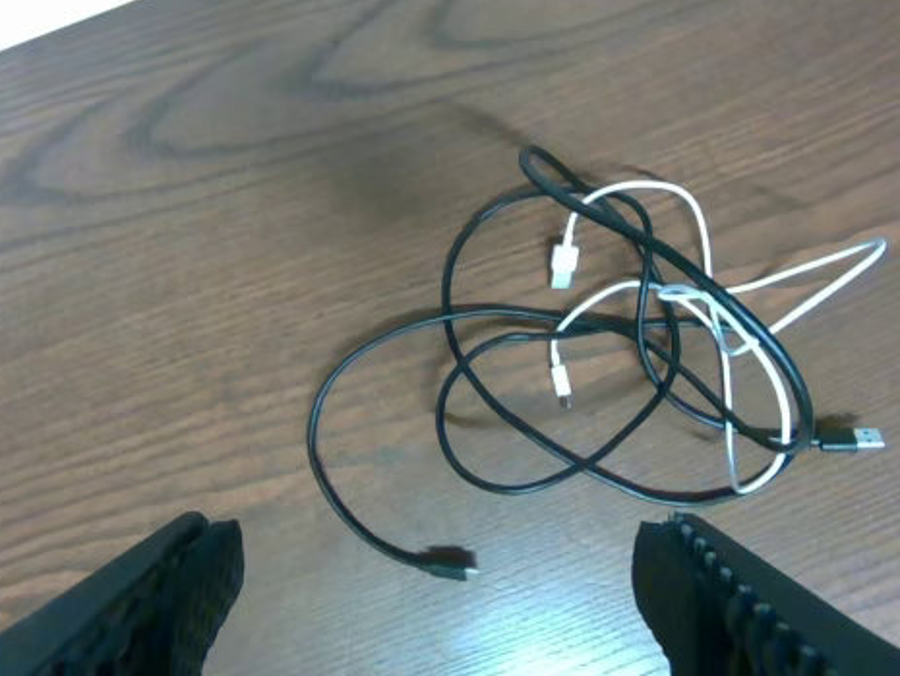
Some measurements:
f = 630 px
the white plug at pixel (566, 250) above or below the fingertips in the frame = above
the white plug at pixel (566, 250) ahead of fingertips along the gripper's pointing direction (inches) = 11.1
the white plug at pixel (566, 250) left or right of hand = right
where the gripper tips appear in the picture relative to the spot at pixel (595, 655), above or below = above
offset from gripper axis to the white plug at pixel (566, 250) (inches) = right 2.9, then down 2.0
